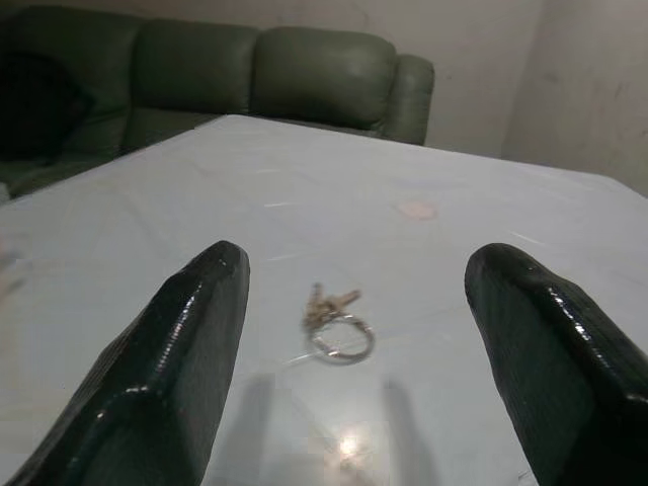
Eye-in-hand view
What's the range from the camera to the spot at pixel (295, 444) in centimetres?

About 19.2 cm from the camera.

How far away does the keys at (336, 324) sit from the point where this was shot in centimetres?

Maybe 27.2 cm.

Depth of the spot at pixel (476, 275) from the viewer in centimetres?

Roughly 10.0 cm.

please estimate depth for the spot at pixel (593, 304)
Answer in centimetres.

Depth: 7.0 cm.

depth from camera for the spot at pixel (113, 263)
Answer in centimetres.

It's about 31.1 cm away.

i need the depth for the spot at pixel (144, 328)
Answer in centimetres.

Approximately 6.4 cm.

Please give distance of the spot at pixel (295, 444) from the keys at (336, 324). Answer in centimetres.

About 9.2 cm apart.

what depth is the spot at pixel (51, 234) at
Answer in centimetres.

It's 34.1 cm away.

